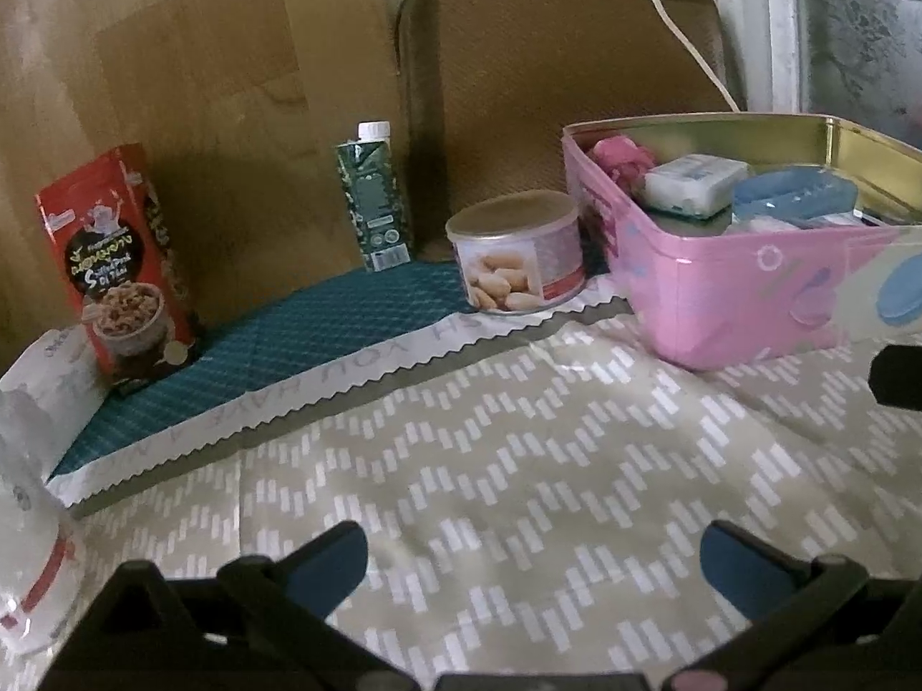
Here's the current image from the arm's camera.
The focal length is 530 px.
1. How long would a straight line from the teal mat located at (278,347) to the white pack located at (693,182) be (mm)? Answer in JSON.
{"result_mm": 332}
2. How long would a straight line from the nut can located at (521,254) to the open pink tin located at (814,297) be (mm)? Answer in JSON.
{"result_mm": 162}
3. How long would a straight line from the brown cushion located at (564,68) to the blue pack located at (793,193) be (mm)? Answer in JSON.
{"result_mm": 251}
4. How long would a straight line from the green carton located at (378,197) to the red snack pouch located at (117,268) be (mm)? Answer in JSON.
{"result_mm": 222}
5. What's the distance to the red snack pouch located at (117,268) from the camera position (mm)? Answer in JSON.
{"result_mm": 291}
